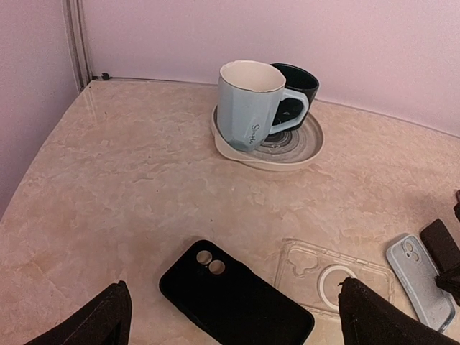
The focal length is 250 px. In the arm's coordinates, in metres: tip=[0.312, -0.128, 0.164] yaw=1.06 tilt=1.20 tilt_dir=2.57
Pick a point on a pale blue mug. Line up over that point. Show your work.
Pale blue mug: pixel (245, 95)
Going straight down, the gripper lands at: (211, 334)
Error right in the image: about 0.023 m
Error up in the image: about 0.226 m
Image right, in the arm's axes = (cos(yaw), sin(yaw)) = (cos(1.06), sin(1.06)) = (0.489, 0.872)
Image up, in the arm's axes = (-sin(yaw), cos(yaw)) = (-0.872, 0.489)
Move = error right * image right + error up * image up = 0.023 * (0.489, 0.872) + 0.226 * (-0.872, 0.489) = (-0.186, 0.131) m
Target = tip + move = (0.312, -0.128) + (-0.186, 0.131) = (0.126, 0.003) m
Length of the move = sqrt((-0.186)^2 + 0.131^2) = 0.228 m
Lined up before moving (within 0.02 m)? 0.228 >= 0.02, so no
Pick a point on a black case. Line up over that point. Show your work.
Black case: pixel (232, 305)
Going straight down, the gripper lands at: (211, 334)
Error right in the image: about 0.020 m
Error up in the image: about 0.031 m
Image right, in the arm's axes = (cos(yaw), sin(yaw)) = (cos(1.06), sin(1.06)) = (0.489, 0.872)
Image up, in the arm's axes = (-sin(yaw), cos(yaw)) = (-0.872, 0.489)
Move = error right * image right + error up * image up = 0.020 * (0.489, 0.872) + 0.031 * (-0.872, 0.489) = (-0.017, 0.033) m
Target = tip + move = (0.312, -0.128) + (-0.017, 0.033) = (0.295, -0.095) m
Length of the move = sqrt((-0.017)^2 + 0.033^2) = 0.037 m
Lined up before moving (within 0.02 m)? 0.037 >= 0.02, so no
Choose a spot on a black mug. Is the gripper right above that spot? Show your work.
Black mug: pixel (300, 80)
Going straight down, the gripper lands at: (211, 334)
Error right in the image: about 0.132 m
Error up in the image: about 0.359 m
Image right, in the arm's axes = (cos(yaw), sin(yaw)) = (cos(1.06), sin(1.06)) = (0.489, 0.872)
Image up, in the arm's axes = (-sin(yaw), cos(yaw)) = (-0.872, 0.489)
Move = error right * image right + error up * image up = 0.132 * (0.489, 0.872) + 0.359 * (-0.872, 0.489) = (-0.248, 0.291) m
Target = tip + move = (0.312, -0.128) + (-0.248, 0.291) = (0.064, 0.163) m
Length of the move = sqrt((-0.248)^2 + 0.291^2) = 0.382 m
Lined up (within 0.02 m)? 0.382 >= 0.02, so no
